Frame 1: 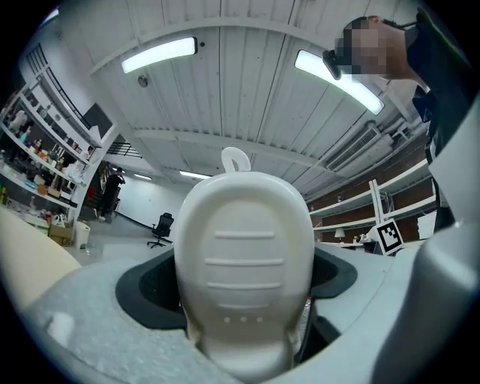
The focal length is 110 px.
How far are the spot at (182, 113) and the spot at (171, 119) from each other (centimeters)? 35
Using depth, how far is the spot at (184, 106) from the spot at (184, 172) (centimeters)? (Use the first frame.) 194
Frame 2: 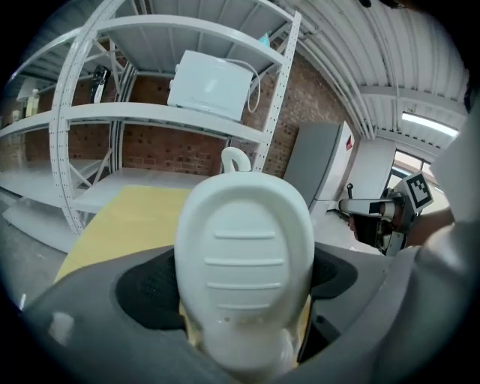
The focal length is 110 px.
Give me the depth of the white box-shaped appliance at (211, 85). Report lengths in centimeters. 33
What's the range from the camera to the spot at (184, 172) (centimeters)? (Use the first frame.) 310
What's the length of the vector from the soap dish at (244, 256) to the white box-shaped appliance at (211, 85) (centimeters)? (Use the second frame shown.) 51
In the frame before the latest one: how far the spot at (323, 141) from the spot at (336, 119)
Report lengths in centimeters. 50
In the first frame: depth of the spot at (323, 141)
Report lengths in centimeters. 175
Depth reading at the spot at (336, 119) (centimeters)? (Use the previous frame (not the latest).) 129
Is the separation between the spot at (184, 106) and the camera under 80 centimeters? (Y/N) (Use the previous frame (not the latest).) N
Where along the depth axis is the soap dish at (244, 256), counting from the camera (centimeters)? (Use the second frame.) 7
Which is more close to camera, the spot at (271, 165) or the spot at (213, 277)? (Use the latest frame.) spot at (213, 277)
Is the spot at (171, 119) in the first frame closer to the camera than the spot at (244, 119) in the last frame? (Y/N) N
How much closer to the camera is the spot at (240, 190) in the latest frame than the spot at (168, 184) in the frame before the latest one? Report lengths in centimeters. 431
